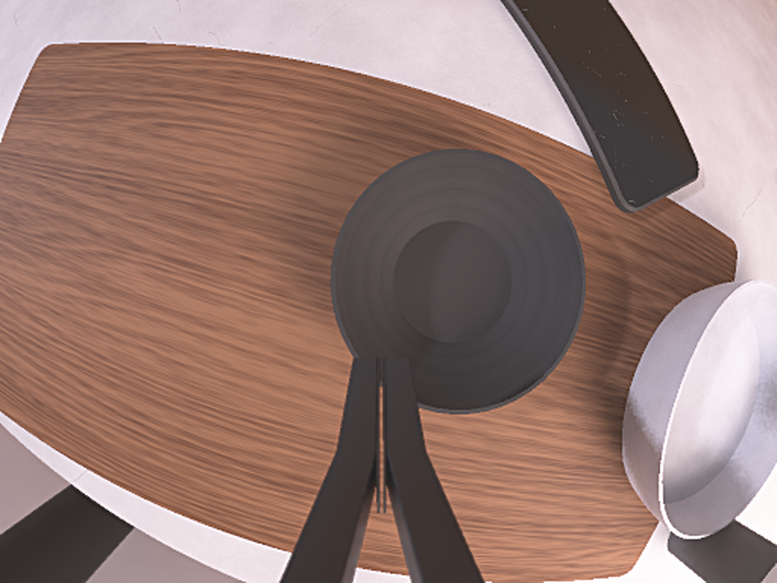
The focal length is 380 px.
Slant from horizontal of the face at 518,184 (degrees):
53
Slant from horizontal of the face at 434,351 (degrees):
38
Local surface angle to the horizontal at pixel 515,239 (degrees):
39
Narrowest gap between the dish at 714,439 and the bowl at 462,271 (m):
0.055
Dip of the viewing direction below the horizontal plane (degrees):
86
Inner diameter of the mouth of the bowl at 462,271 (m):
0.093
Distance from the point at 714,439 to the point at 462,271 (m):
0.201
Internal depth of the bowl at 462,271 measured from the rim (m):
0.022
